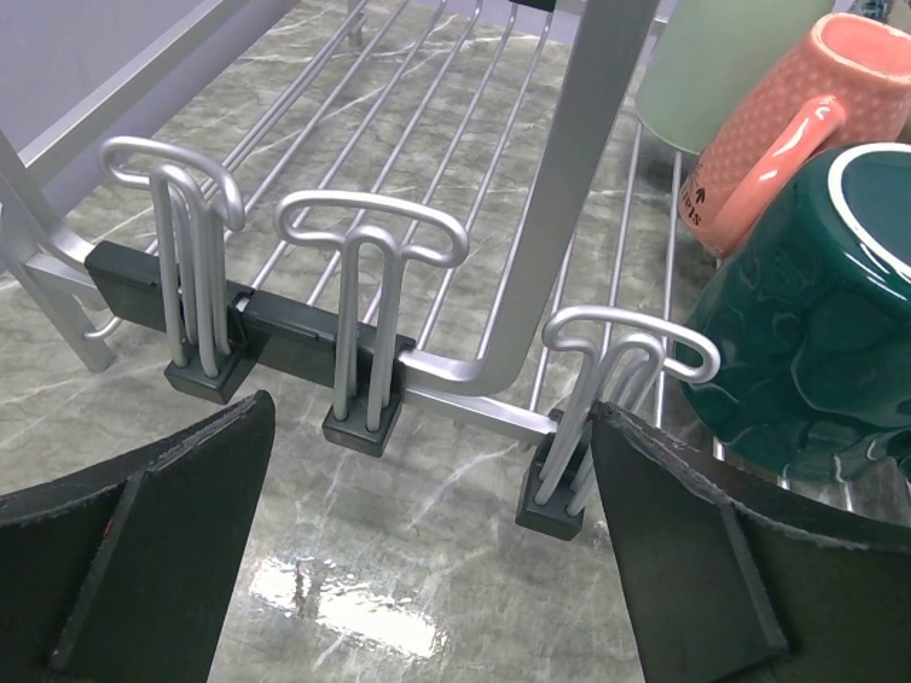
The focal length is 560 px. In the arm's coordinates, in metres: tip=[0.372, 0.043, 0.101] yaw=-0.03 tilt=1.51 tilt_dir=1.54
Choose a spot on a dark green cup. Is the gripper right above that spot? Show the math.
Dark green cup: pixel (804, 312)
Spot straight below the gripper: (412, 520)
Offset right in the image ≈ 0.109 m
Offset up in the image ≈ 0.033 m
Image right, in the arm's axes = (cos(yaw), sin(yaw)) = (cos(-0.03), sin(-0.03)) = (1.000, -0.030)
Image up, in the arm's axes = (-sin(yaw), cos(yaw)) = (0.030, 1.000)
Move = offset right × image right + offset up × image up = 0.109 × (1.000, -0.030) + 0.033 × (0.030, 1.000) = (0.110, 0.030) m
New position = tip + move = (0.372, 0.043) + (0.110, 0.030) = (0.482, 0.073) m
Distance to move = √(0.110² + 0.030²) = 0.114 m
Lined up (within 0.02 m)? 0.114 ≥ 0.02, so no
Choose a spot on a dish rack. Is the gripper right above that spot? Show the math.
Dish rack: pixel (222, 326)
Spot straight below the gripper: (412, 520)
Offset right in the image ≈ -0.065 m
Offset up in the image ≈ 0.030 m
Image right, in the arm's axes = (cos(yaw), sin(yaw)) = (cos(-0.03), sin(-0.03)) = (1.000, -0.030)
Image up, in the arm's axes = (-sin(yaw), cos(yaw)) = (0.030, 1.000)
Move = offset right × image right + offset up × image up = -0.065 × (1.000, -0.030) + 0.030 × (0.030, 1.000) = (-0.064, 0.032) m
New position = tip + move = (0.372, 0.043) + (-0.064, 0.032) = (0.308, 0.075) m
Distance to move = √((-0.064)² + 0.032²) = 0.072 m
Lined up (within 0.02 m)? 0.072 ≥ 0.02, so no
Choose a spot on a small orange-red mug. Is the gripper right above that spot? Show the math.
Small orange-red mug: pixel (840, 91)
Spot straight below the gripper: (412, 520)
Offset right in the image ≈ 0.140 m
Offset up in the image ≈ 0.120 m
Image right, in the arm's axes = (cos(yaw), sin(yaw)) = (cos(-0.03), sin(-0.03)) = (1.000, -0.030)
Image up, in the arm's axes = (-sin(yaw), cos(yaw)) = (0.030, 1.000)
Move = offset right × image right + offset up × image up = 0.140 × (1.000, -0.030) + 0.120 × (0.030, 1.000) = (0.144, 0.116) m
New position = tip + move = (0.372, 0.043) + (0.144, 0.116) = (0.516, 0.159) m
Distance to move = √(0.144² + 0.116²) = 0.185 m
Lined up (within 0.02 m)? 0.185 ≥ 0.02, so no
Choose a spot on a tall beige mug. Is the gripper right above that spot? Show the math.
Tall beige mug: pixel (719, 46)
Spot straight below the gripper: (412, 520)
Offset right in the image ≈ 0.130 m
Offset up in the image ≈ 0.202 m
Image right, in the arm's axes = (cos(yaw), sin(yaw)) = (cos(-0.03), sin(-0.03)) = (1.000, -0.030)
Image up, in the arm's axes = (-sin(yaw), cos(yaw)) = (0.030, 1.000)
Move = offset right × image right + offset up × image up = 0.130 × (1.000, -0.030) + 0.202 × (0.030, 1.000) = (0.136, 0.198) m
New position = tip + move = (0.372, 0.043) + (0.136, 0.198) = (0.508, 0.241) m
Distance to move = √(0.136² + 0.198²) = 0.240 m
Lined up (within 0.02 m)? 0.240 ≥ 0.02, so no
